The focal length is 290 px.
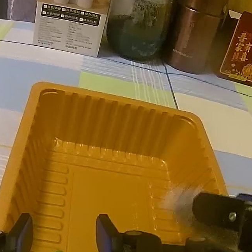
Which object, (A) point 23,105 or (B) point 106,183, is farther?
(A) point 23,105

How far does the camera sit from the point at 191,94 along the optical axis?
56.2cm

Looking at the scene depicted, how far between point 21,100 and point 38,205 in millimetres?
187

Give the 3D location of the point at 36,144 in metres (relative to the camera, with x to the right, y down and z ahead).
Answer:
(-0.091, 0.019, 0.285)

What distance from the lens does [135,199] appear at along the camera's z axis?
327 millimetres

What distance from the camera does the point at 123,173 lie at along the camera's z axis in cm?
35.1

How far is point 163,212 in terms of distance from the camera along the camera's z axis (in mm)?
323

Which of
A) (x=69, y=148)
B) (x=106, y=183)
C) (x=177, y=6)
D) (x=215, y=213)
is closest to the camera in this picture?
(x=215, y=213)

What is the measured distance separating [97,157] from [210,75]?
41.0cm

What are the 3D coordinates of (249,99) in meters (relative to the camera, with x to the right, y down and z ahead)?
(0.287, -0.064, 0.626)

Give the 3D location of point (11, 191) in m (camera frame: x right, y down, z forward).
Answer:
(-0.087, 0.051, 0.208)

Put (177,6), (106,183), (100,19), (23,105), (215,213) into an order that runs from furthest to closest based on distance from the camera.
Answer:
1. (177,6)
2. (100,19)
3. (23,105)
4. (106,183)
5. (215,213)

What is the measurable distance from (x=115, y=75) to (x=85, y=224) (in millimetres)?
319

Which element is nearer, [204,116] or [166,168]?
[166,168]

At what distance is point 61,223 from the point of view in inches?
10.75

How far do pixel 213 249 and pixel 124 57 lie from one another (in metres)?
0.550

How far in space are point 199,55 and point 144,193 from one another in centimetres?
39.1

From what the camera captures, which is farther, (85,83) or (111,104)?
(85,83)

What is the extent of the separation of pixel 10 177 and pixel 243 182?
1.077ft

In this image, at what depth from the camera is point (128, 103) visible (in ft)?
1.162

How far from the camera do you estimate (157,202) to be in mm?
331

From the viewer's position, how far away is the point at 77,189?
31.3 cm

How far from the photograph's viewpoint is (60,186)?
30.8cm
